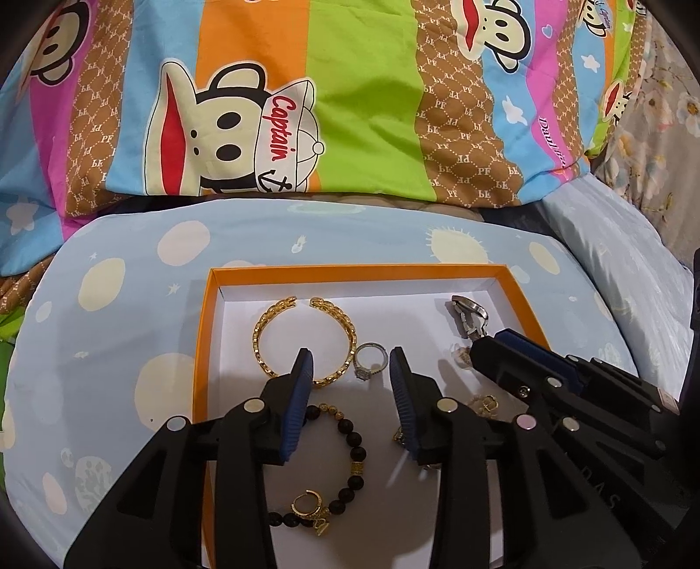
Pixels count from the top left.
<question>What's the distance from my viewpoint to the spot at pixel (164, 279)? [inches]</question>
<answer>Looks like 6.3 in.</answer>
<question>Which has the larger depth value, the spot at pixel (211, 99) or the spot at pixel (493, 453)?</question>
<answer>It would be the spot at pixel (211, 99).</answer>
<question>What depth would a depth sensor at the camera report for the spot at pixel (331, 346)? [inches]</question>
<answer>Somewhere near 6.0 in.</answer>
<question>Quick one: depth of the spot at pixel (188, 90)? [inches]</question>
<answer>It's 7.2 in away.</answer>
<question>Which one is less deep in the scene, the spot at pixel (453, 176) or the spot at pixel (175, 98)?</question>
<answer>The spot at pixel (175, 98) sits closer.</answer>
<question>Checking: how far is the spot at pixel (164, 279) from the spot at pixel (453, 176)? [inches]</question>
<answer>It's about 13.8 in.</answer>
